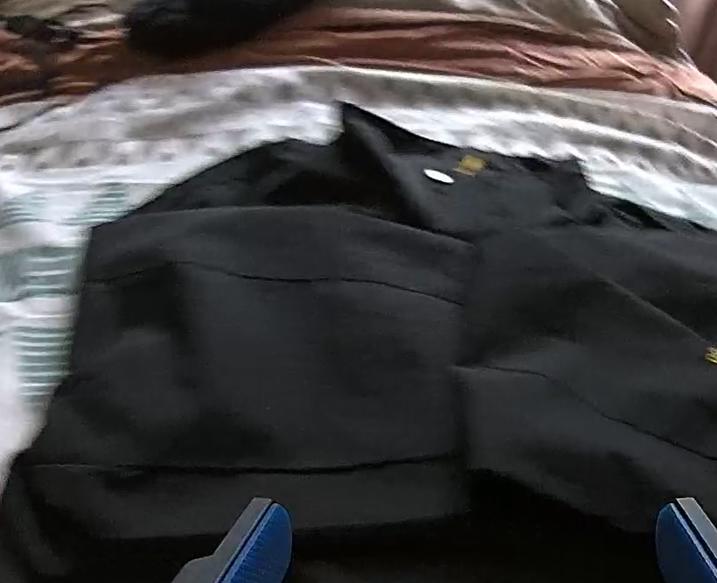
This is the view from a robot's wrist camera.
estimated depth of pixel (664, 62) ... 31.7 inches
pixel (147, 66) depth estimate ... 23.7 inches
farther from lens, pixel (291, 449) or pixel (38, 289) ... pixel (38, 289)
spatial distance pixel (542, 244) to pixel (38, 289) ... 14.2 inches
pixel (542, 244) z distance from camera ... 14.1 inches
